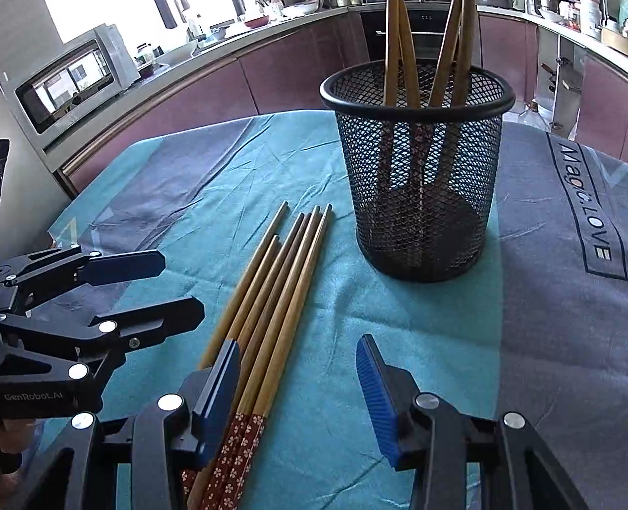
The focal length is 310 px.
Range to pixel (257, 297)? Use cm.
17.1
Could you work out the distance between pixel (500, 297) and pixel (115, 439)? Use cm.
17.5
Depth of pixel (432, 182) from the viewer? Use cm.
11.4
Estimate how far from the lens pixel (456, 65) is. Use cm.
12.5
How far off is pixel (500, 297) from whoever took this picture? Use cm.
13.9
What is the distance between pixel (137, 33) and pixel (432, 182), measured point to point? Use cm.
175.7
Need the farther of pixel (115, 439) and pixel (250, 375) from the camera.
pixel (250, 375)
